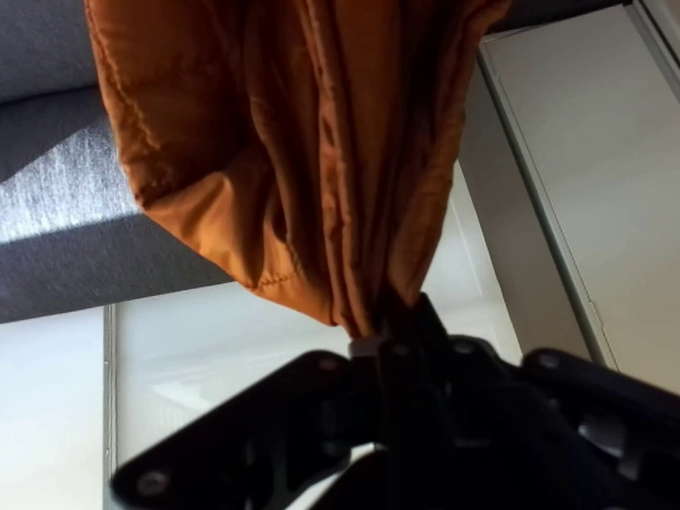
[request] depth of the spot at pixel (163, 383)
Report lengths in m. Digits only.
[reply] 1.078
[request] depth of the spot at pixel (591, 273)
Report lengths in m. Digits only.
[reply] 1.238
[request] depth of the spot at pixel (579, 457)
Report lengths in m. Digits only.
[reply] 0.085
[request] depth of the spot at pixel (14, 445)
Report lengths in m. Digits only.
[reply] 1.069
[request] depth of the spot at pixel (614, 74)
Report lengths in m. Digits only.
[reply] 1.472
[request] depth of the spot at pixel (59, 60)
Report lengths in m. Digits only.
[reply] 0.887
